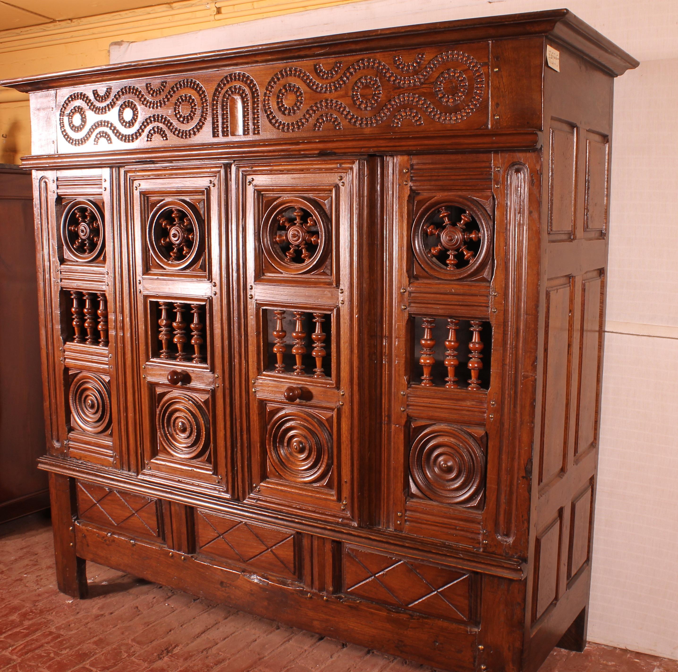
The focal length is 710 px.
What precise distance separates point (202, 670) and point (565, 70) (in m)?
2.69

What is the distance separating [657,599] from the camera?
10.2 feet

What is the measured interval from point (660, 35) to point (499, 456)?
1.83 metres

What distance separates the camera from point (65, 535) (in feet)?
11.6

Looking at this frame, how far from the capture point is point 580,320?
2.78 m

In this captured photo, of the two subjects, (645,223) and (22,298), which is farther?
(22,298)

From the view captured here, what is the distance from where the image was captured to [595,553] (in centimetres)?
320

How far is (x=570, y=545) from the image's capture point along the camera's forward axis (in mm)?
2926

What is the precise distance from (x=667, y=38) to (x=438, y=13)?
98cm

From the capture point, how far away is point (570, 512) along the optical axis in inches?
113

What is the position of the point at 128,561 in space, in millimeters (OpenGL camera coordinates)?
(-1005, -1077, -3389)

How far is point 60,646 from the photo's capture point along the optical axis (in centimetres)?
311

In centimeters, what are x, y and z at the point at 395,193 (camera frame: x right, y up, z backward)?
(20, 51, -251)

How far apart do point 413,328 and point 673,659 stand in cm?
193

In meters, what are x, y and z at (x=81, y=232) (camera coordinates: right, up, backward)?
(-1.20, 0.48, -3.29)

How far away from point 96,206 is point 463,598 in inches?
90.1

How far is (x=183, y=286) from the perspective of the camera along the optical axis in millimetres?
2990

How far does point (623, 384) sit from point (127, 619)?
250 centimetres

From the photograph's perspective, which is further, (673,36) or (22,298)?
(22,298)

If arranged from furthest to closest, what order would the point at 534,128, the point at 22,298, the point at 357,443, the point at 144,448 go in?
the point at 22,298 → the point at 144,448 → the point at 357,443 → the point at 534,128

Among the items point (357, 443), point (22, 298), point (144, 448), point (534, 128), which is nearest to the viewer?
point (534, 128)

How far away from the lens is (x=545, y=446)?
8.30 feet
